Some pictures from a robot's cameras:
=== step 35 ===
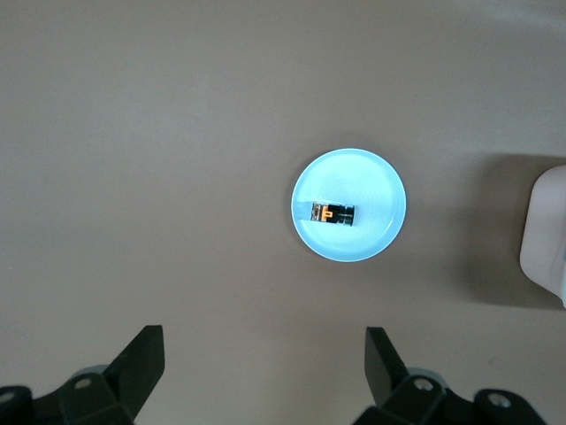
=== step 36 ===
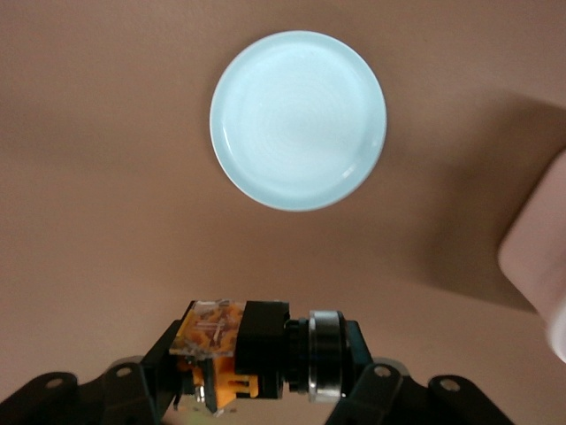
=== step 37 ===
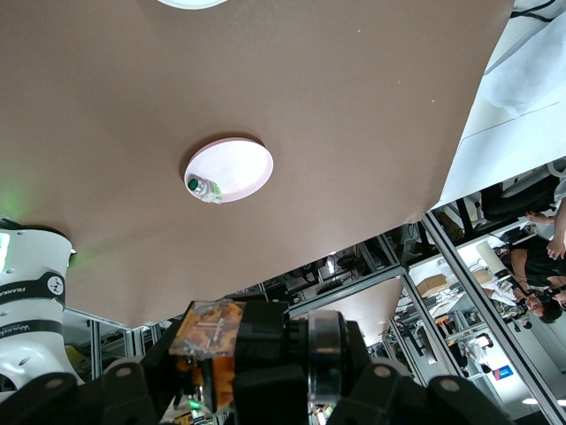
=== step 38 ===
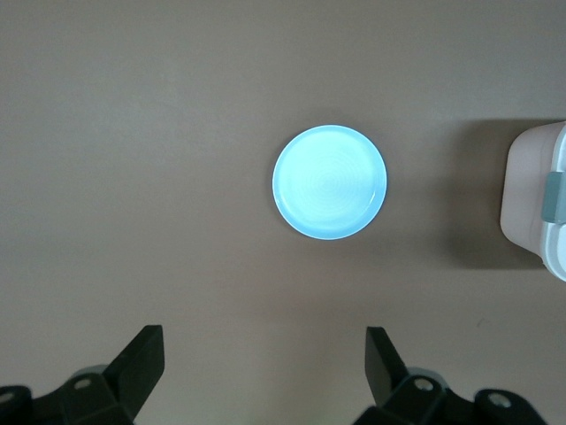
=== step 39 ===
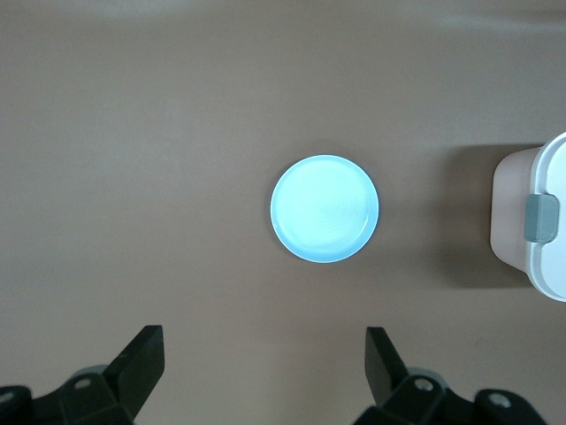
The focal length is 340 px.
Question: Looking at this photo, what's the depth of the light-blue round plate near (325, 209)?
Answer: 23.9 in, roughly.

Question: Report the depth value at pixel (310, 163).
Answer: The depth is 23.4 in.

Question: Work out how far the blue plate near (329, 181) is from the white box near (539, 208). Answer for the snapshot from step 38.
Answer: They're about 11.8 in apart.

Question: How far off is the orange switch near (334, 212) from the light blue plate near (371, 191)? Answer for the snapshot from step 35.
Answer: roughly 3.2 in

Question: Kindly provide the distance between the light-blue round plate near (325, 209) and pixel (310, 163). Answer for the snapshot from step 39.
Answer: Roughly 3.3 in in a straight line.

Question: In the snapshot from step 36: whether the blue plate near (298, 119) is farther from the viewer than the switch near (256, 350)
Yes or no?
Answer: Yes

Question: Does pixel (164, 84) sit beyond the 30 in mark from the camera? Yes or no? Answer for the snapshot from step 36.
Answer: No

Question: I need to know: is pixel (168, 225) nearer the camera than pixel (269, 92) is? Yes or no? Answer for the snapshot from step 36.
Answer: No

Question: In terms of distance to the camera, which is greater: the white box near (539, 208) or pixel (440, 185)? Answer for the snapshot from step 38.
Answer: Pixel (440, 185) is farther.

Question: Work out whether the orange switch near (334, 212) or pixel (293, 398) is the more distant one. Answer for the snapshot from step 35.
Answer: Pixel (293, 398) lies farther out.

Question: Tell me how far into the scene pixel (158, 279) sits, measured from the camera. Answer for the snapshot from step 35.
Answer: The depth is 23.9 in.

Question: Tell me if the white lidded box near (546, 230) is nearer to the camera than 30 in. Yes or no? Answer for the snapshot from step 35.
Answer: Yes

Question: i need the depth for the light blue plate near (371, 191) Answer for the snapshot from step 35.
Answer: I'd estimate 22.5 in.

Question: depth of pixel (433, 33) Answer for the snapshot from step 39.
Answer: The depth is 22.7 in.

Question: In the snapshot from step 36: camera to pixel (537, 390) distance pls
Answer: 22.2 in.

